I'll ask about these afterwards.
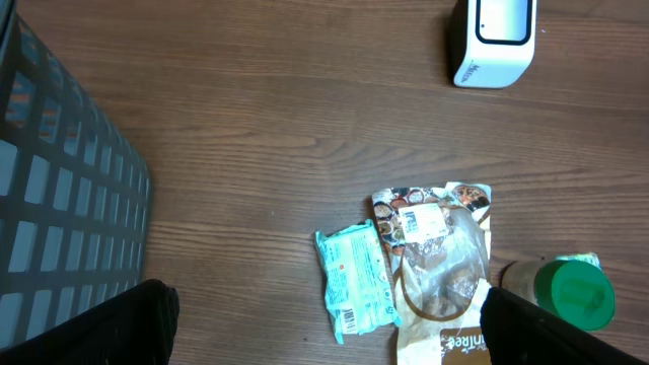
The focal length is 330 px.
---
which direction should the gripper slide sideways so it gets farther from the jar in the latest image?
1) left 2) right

1

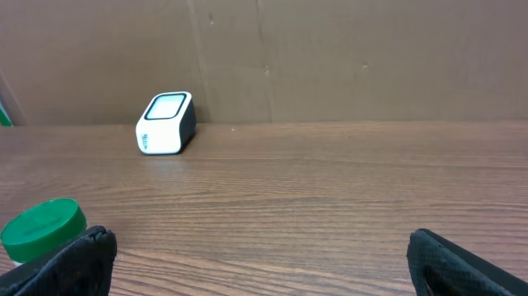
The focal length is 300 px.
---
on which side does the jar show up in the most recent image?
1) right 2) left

2

